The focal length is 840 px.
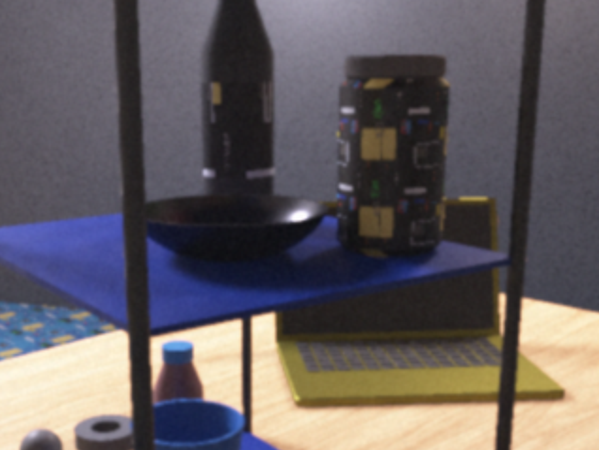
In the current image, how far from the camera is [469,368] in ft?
3.50

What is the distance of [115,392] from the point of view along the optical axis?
3.261ft

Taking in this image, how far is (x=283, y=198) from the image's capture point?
0.64 m

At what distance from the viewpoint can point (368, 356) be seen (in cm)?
109.8

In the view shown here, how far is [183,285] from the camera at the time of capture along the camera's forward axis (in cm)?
50.3

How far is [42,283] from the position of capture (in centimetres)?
51.5

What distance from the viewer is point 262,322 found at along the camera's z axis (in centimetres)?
128.5

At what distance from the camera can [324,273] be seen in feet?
1.75

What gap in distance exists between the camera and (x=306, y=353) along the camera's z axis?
1109mm
